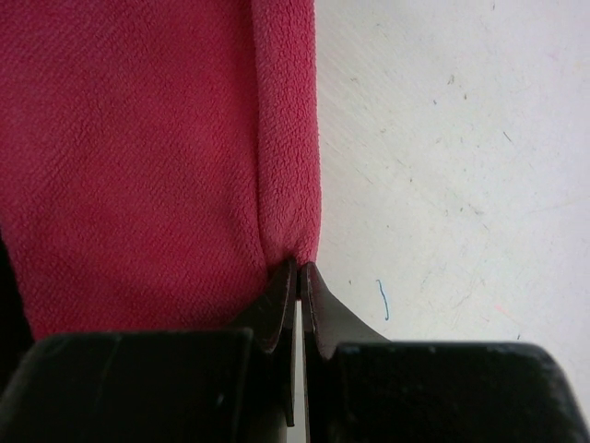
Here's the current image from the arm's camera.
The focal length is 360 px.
- Tell me how far into the scene point (96, 144) sits, measured from the camera. I need it in centimeters. Digits only.
= 11.9
- From the camera's point of view, which is nearer: point (407, 185) or point (574, 283)?
= point (407, 185)
- Guess how far point (422, 243) is from the lens. I need it in centimeters. Digits only.
= 20.7
